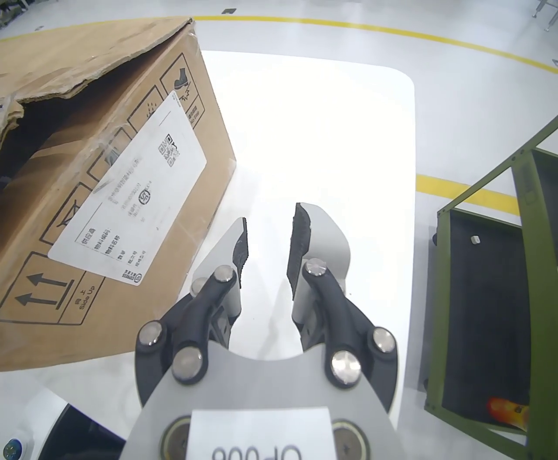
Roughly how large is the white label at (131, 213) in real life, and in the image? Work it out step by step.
True size ~ 13.4 cm
Opposite edges: (91, 272), (191, 126)
Apparent size = sqrt((191 - 91)**2 + (272 - 126)**2) = 177 px
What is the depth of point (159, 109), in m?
0.15
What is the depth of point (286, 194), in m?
0.27
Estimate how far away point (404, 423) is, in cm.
59.7
